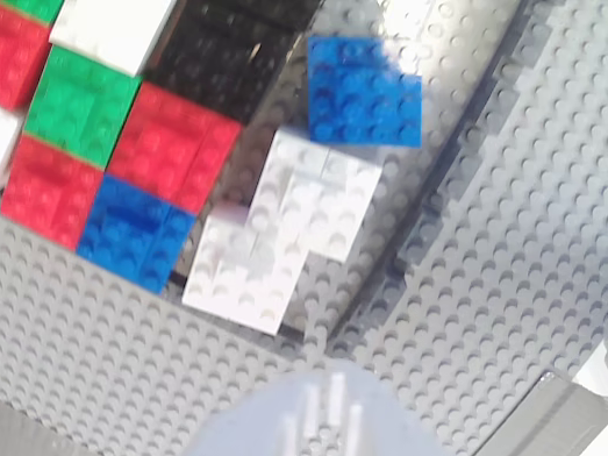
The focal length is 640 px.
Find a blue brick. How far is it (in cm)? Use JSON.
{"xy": [364, 104], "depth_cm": 16.9}
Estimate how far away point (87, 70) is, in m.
0.17
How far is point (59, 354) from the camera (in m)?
0.24
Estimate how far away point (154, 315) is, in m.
0.23
